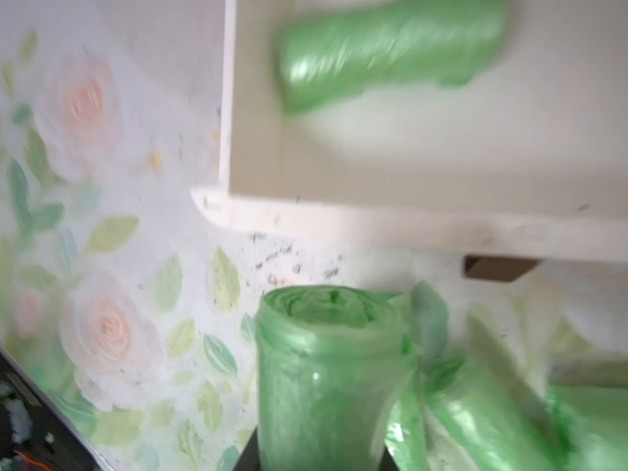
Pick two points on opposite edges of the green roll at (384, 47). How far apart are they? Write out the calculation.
Actual size: about 10.8 cm
Opposite edges: (274, 67), (506, 26)
Size in the image = sqrt((506 - 274)^2 + (67 - 26)^2) = 236 px
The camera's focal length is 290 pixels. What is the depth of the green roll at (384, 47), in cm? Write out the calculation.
Depth = focal length * actual size / size in the image = 290 * 10.8 / 236 = 13.3 cm
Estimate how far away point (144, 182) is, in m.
0.227
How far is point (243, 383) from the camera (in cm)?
21.6
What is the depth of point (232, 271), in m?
0.211
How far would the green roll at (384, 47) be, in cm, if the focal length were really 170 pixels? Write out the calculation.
Depth = focal length * actual size / size in the image = 170 * 10.8 / 236 = 7.8 cm
